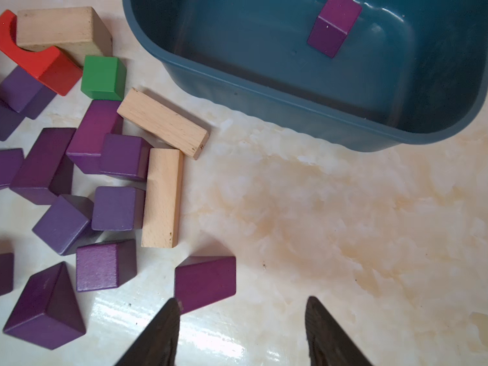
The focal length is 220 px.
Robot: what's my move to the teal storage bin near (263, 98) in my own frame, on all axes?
right 0.5 inches, then up 2.9 inches, then forward 3.3 inches

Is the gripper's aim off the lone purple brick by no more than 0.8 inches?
no

